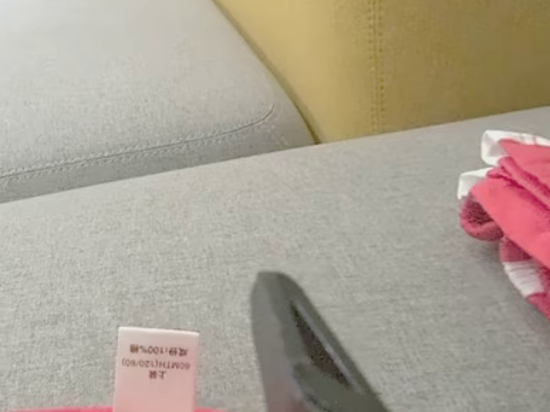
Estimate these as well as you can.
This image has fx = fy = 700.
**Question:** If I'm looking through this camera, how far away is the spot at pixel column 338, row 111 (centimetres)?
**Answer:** 65.4 cm

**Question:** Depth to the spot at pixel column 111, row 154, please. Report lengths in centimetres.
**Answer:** 61.1 cm

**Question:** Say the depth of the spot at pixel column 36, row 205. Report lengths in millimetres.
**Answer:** 435 mm

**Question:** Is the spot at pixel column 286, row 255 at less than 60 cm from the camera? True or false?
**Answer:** true

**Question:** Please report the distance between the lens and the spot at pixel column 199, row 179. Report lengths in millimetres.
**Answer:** 433 mm

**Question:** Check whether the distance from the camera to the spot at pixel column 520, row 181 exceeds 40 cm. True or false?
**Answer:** false

